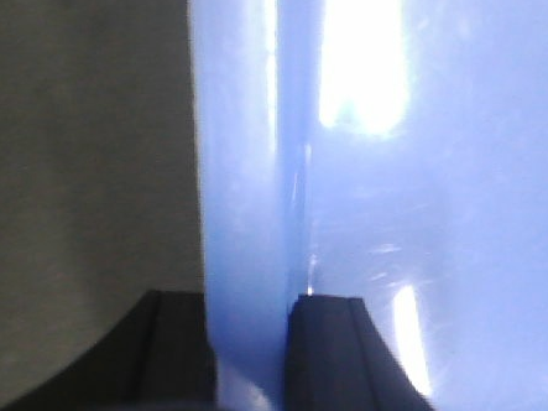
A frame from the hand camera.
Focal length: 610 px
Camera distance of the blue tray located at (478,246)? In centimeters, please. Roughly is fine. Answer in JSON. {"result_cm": 16}
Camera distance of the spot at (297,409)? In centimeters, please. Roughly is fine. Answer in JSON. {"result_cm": 9}
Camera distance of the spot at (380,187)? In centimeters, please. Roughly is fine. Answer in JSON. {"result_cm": 16}
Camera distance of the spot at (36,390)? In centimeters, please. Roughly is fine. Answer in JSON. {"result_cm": 8}
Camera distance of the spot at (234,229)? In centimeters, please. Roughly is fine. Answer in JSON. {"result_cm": 11}
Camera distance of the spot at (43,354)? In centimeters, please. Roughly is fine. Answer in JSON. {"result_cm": 31}
